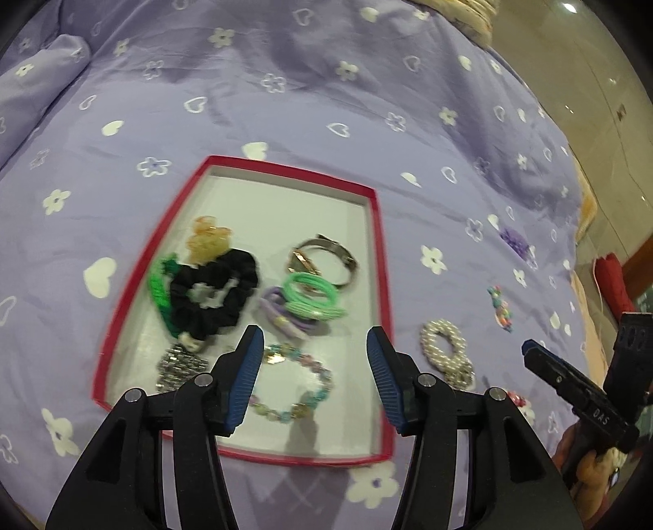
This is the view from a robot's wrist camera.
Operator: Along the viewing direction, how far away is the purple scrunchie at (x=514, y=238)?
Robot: 38.8 centimeters
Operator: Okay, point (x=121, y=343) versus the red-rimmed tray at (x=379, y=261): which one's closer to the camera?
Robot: Point (x=121, y=343)
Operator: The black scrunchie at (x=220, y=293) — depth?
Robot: 20.3 centimeters
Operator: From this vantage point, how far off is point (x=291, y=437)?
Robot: 15.1 centimeters
